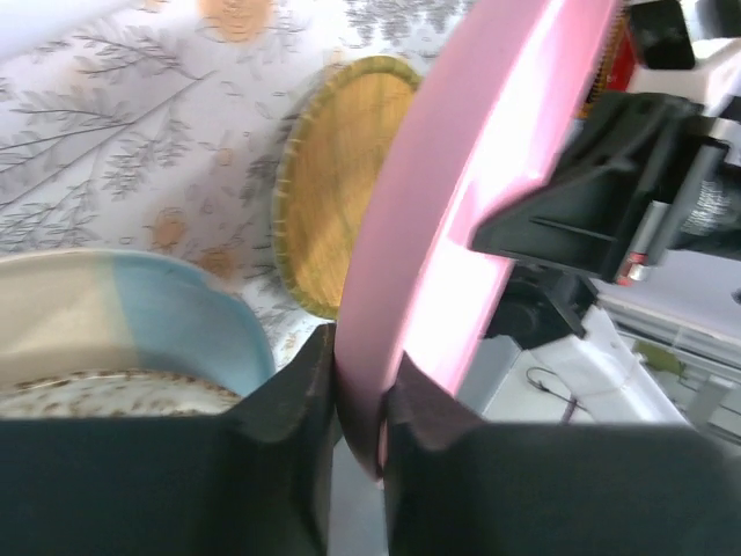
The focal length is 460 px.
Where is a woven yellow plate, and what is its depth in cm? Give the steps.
Pixel: (338, 145)
Opposite edges: (289, 291), (373, 57)
Span in the image = sqrt((373 - 289)**2 + (291 - 57)**2) = 249 px
Physical span ~ 14.7 cm
Distance from the camera = focal length * physical span / span in the image = 460 * 14.7 / 249 = 27.2 cm
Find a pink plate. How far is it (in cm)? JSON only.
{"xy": [477, 144], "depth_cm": 7.9}
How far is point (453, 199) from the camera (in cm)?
8.1
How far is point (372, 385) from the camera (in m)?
0.100
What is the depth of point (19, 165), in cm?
16.7
